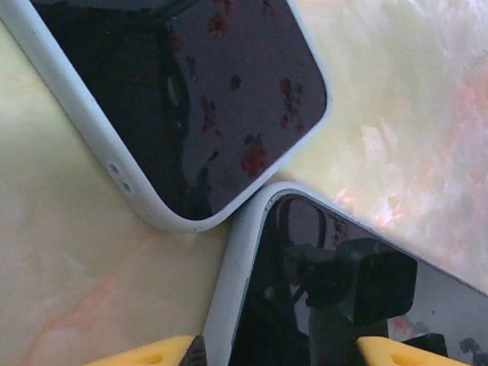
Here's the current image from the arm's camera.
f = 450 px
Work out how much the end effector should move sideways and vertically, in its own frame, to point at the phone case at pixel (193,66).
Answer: Shift 2.0 centimeters left and 4.7 centimeters up.
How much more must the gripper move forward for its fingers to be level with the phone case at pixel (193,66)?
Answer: Approx. 3.6 centimeters.
